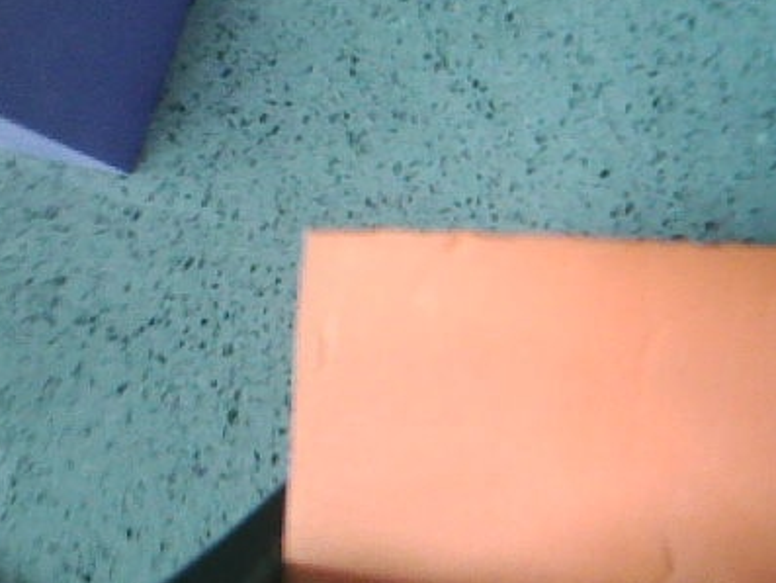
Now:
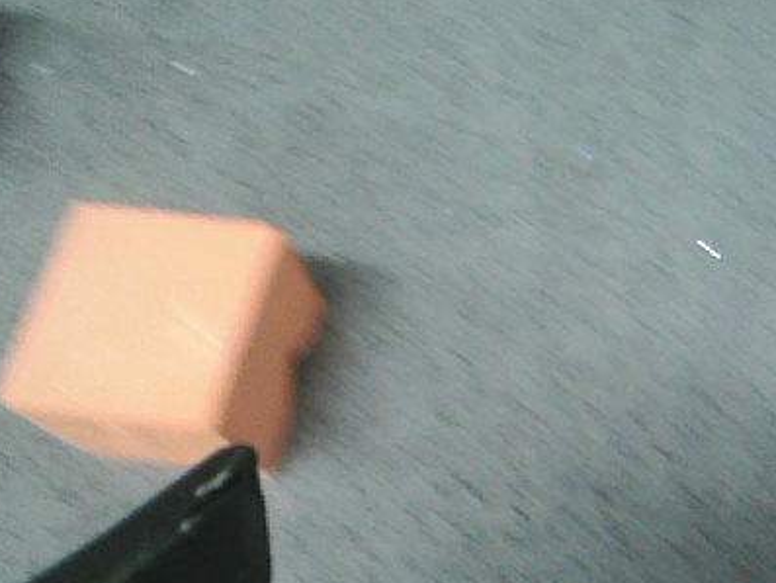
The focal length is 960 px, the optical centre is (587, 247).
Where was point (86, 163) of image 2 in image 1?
[354, 134]
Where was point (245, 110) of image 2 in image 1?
[578, 31]
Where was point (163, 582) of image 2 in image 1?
on the gripper
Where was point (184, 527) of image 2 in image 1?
on the gripper
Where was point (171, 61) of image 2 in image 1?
out of view
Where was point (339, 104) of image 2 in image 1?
[730, 10]
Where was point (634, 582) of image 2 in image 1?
out of view
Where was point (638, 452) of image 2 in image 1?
out of view
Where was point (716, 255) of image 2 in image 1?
out of view
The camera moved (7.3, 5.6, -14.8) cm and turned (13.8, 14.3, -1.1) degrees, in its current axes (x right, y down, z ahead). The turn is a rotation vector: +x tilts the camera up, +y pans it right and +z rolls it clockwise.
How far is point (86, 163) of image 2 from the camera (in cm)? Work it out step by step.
In image 1: (354, 134)
Lens distortion: small
Without the rotation = (354, 134) rotated by (-13.8, -14.3, 1.1) degrees = (77, 361)
Disparity in y = 361 - 163 = 198 px
Pixels from centre = 361 - 247 = 114 px
Depth = (focal length * move down - pixels from centre * move ahead) / disparity = (960 * 5.6 - 114 * (-14.8)) / 198 = (5376 - (-1687.2)) / 198 = 7063.2 / 198 = 35.7 cm
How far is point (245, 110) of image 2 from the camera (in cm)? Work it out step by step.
In image 1: (578, 31)
Lens distortion: small
Without the rotation = (578, 31) rotated by (-13.8, -14.3, 1.1) degrees = (337, 261)
Disparity in y = 261 - 110 = 151 px
Pixels from centre = 261 - 247 = 14 px
Depth = (focal length * move down - pixels from centre * move ahead) / disparity = (960 * 5.6 - 14 * (-14.8)) / 151 = (5376 - (-207.2)) / 151 = 5583.2 / 151 = 37.0 cm
